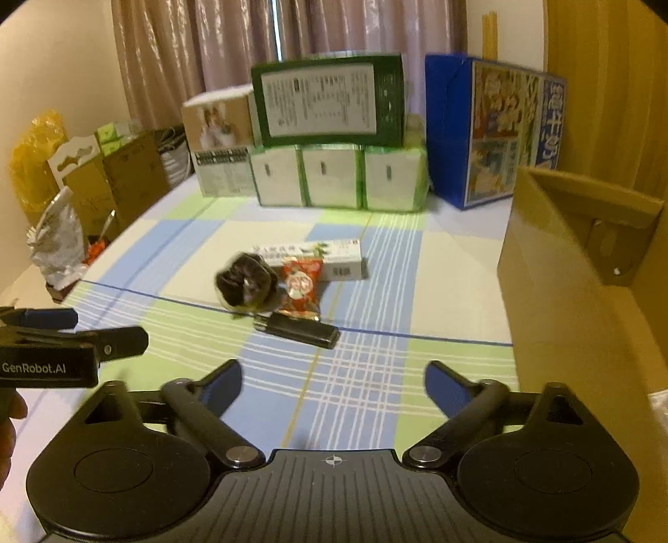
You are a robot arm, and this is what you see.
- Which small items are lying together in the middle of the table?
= A dark crumpled bundle, a white carton, a red packet and a small black object
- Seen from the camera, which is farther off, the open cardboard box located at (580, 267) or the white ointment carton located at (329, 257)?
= white ointment carton
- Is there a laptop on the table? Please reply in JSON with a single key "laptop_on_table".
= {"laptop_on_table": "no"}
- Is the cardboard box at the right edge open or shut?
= Open
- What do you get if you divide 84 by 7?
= Dividing 84 by 7 gives 12.
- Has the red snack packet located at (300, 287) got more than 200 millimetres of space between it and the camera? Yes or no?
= yes
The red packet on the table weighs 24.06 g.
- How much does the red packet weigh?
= The red packet weighs 24.06 g.
